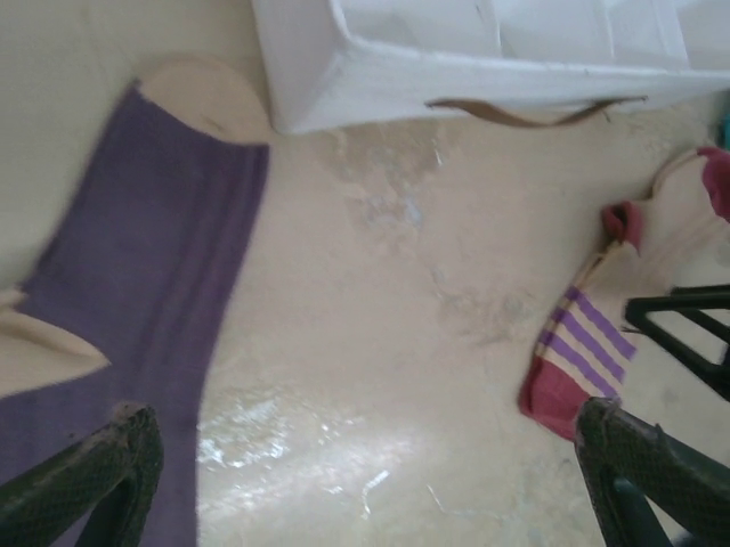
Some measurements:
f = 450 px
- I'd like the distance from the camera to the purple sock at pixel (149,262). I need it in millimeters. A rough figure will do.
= 211
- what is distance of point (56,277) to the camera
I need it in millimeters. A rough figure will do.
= 191
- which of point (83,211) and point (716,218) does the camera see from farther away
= point (716,218)
